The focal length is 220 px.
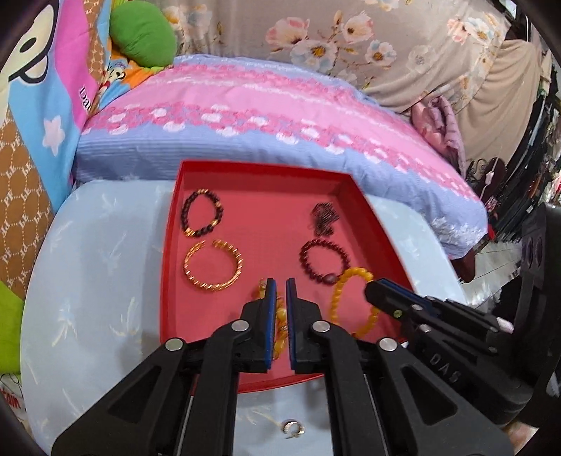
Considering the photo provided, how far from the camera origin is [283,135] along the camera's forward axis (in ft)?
1.197

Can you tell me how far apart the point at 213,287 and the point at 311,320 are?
0.433 feet

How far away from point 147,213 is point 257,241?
0.143 metres

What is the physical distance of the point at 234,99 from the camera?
427mm

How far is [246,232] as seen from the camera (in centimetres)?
25.1

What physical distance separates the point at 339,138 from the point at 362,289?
332mm

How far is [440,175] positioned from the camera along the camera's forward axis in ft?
1.865

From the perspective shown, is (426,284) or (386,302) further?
(426,284)

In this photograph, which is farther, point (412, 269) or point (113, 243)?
point (412, 269)

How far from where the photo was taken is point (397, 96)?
0.878 meters

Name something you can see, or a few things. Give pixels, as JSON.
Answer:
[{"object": "small ring", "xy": [293, 429]}]

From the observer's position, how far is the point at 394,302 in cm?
12.9

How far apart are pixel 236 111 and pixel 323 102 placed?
361 mm

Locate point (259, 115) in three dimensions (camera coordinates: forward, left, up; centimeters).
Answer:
(39.7, 4.4, 22.9)

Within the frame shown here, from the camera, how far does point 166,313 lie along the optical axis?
0.456 ft

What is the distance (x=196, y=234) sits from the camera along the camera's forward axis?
225 mm

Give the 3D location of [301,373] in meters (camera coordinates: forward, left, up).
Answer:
(0.068, -0.008, -0.055)

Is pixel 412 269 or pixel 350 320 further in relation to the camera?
pixel 412 269
